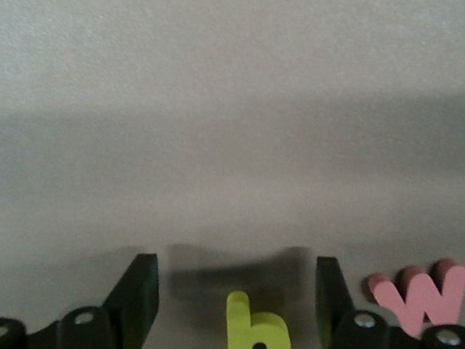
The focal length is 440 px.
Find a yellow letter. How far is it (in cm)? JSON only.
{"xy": [249, 330], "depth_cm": 16.1}
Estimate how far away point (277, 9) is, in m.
0.16
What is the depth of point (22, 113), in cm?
15.7
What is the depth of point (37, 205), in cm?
16.0
